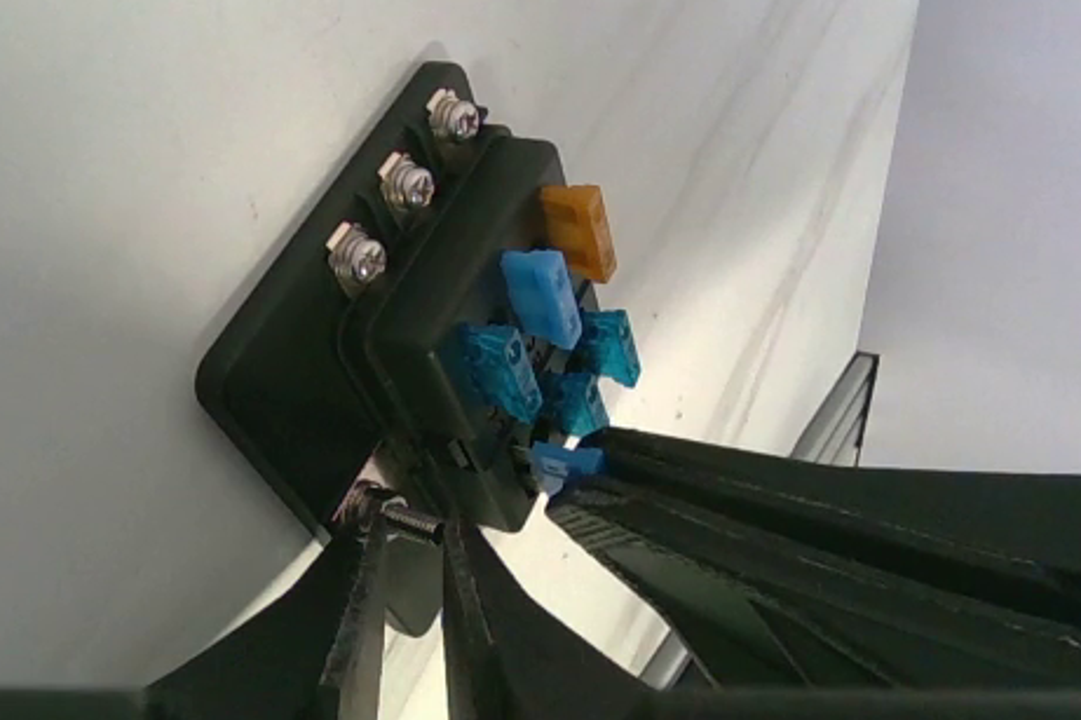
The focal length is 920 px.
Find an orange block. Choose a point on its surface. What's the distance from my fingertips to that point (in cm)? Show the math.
Where the fingertips would meet: at (374, 525), depth: about 15.0 cm
Orange block: at (578, 221), depth: about 14.4 cm
Ahead = object depth - fingertip depth = 14.4 - 15.0 = -0.6 cm
Right of the fingertips: about 3.2 cm
Down from the fingertips: about -4.8 cm
Total distance = sqrt(ahead^2 + right^2 + down^2) = sqrt((-0.6)^2 + 3.2^2 + (-4.8)^2) = 5.8 cm
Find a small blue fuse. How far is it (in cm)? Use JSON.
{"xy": [608, 350], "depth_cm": 16.0}
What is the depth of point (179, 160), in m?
0.114
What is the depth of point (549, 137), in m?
0.190
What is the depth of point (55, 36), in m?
0.096
